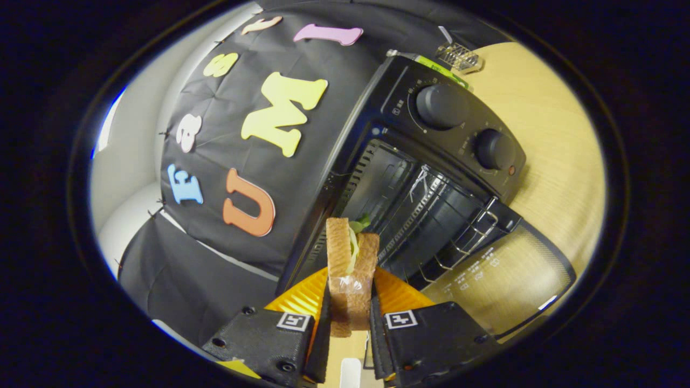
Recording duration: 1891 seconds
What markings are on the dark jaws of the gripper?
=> Each jaw has a small black-and-white square marker on it.
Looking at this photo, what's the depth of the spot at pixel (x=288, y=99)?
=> Approximately 0.510 metres.
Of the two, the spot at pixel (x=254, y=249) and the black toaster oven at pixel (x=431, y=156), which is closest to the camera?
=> That's the black toaster oven at pixel (x=431, y=156).
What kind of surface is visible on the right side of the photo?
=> It is a light tan surface that looks like wood.
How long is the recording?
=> The recording is 1891 seconds long.
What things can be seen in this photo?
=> Toaster oven, sandwich, gripper, colourful letters, black cloth
